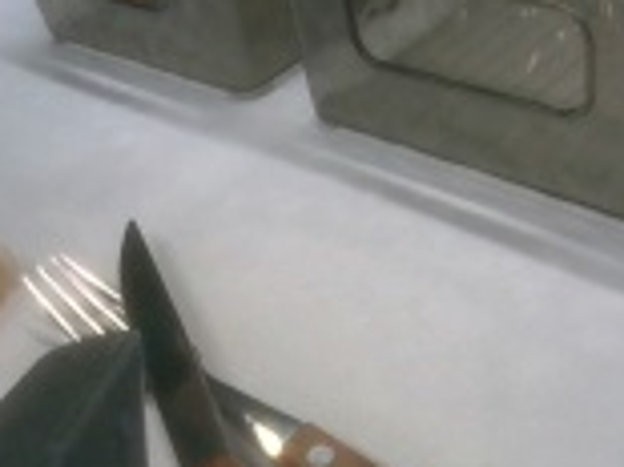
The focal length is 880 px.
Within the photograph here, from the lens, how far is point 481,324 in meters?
0.228

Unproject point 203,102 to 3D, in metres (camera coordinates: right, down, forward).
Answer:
(-0.043, -0.051, 0.354)

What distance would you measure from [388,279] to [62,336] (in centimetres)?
9.8

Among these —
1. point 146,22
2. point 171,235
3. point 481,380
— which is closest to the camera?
point 481,380

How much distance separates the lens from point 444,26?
252 millimetres

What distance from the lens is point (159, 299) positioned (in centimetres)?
24.8

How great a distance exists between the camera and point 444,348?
0.224 metres

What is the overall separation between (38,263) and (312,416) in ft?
0.405

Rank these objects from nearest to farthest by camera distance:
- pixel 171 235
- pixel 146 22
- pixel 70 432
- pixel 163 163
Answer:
pixel 70 432 < pixel 171 235 < pixel 163 163 < pixel 146 22

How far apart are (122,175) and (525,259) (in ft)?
0.503

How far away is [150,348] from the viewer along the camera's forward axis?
0.235 metres

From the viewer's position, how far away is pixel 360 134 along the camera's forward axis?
310 millimetres

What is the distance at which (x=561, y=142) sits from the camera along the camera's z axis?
0.244m

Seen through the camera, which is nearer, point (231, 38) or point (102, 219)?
point (102, 219)

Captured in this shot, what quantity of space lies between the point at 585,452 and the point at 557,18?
0.350 ft

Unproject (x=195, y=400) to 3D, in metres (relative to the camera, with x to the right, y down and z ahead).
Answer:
(-0.029, 0.041, 0.214)

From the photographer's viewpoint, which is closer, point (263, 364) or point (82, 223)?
point (263, 364)

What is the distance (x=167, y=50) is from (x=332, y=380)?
0.192 metres

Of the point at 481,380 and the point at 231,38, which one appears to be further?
the point at 231,38

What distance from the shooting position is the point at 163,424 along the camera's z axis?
0.724ft

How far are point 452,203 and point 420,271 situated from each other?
0.103 feet

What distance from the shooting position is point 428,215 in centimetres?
26.8

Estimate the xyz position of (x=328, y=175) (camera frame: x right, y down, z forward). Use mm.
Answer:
(5, -19, 296)
